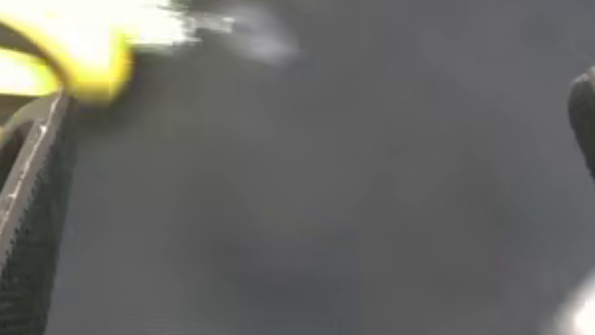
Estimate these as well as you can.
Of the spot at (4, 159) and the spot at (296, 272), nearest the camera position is the spot at (4, 159).
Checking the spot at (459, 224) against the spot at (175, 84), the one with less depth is the spot at (175, 84).
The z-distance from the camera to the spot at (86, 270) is 0.22 m.
